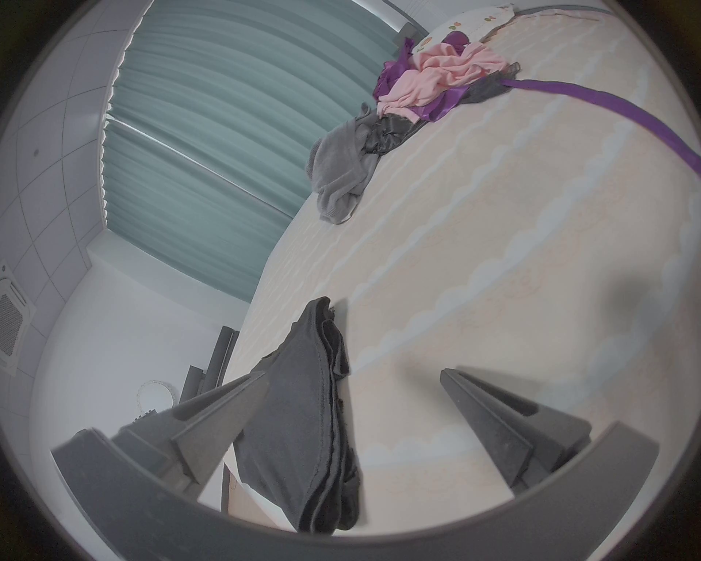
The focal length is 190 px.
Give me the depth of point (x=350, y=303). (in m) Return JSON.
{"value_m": 0.21}
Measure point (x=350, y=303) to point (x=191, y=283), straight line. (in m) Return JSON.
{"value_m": 2.88}
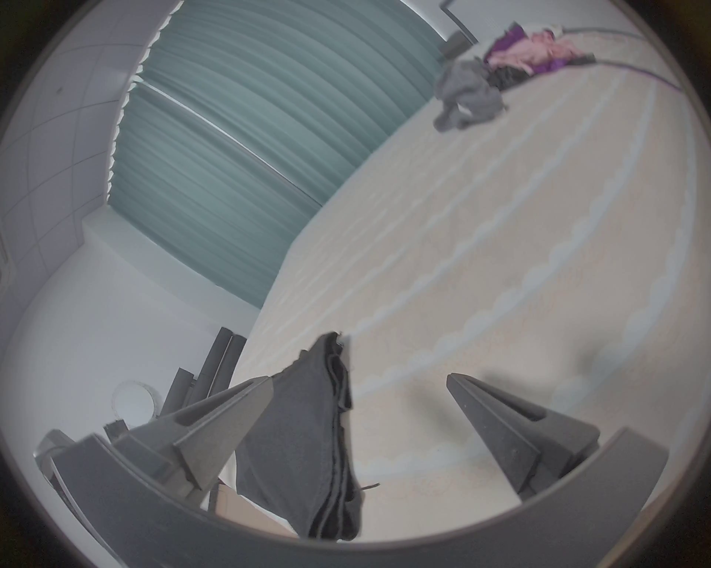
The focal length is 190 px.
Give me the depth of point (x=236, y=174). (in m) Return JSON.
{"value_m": 1.34}
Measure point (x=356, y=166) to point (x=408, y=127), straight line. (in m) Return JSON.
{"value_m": 0.70}
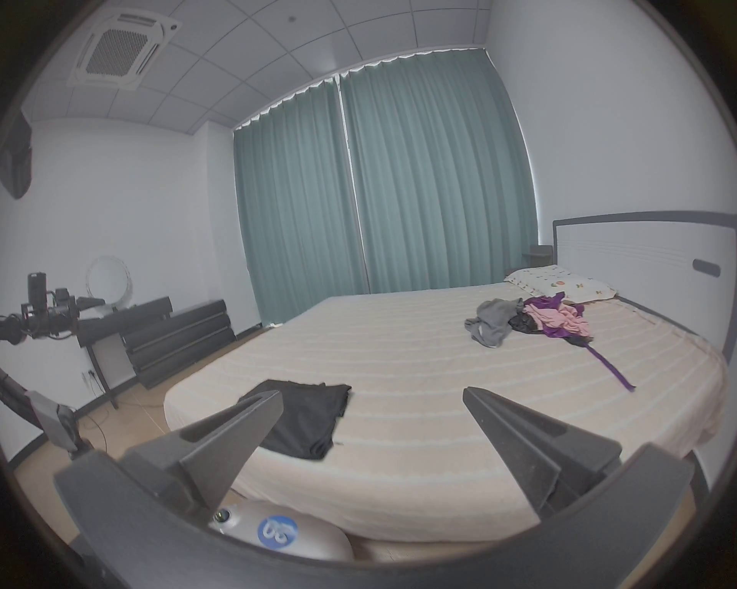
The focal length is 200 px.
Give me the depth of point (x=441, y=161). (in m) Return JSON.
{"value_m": 1.52}
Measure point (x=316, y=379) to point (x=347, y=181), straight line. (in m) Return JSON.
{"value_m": 1.85}
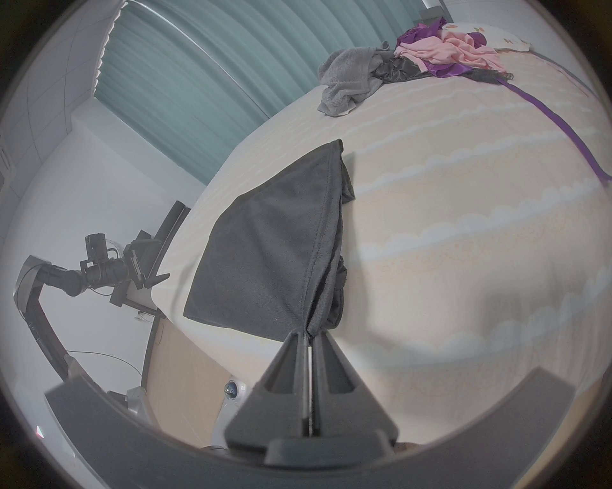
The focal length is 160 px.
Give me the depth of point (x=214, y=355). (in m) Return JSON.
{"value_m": 0.18}
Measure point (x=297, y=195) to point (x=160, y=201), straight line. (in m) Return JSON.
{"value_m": 2.96}
